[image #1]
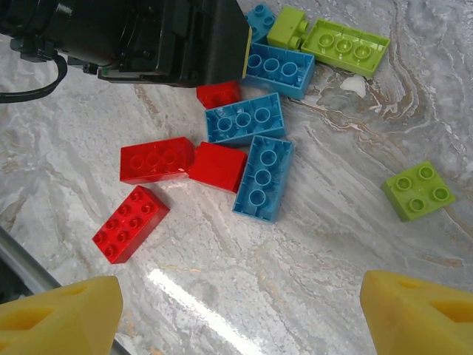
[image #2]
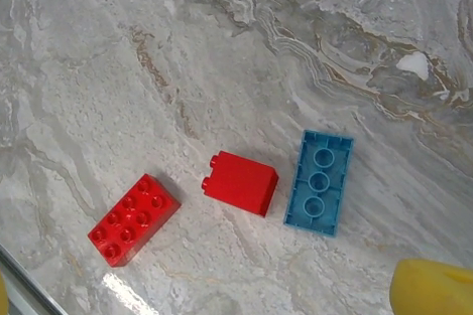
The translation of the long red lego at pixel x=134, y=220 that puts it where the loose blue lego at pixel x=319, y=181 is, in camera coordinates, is 0.121 m right, 0.030 m up and 0.027 m back.
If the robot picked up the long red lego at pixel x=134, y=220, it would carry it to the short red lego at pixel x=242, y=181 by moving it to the right in the frame.
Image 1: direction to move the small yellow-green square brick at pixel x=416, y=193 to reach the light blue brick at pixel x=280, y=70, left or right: left
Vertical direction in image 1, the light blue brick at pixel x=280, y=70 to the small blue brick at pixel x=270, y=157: down.
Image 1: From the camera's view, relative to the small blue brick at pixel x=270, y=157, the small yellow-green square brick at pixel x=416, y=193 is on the right.
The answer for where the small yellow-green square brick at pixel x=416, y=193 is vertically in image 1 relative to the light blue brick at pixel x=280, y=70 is down.
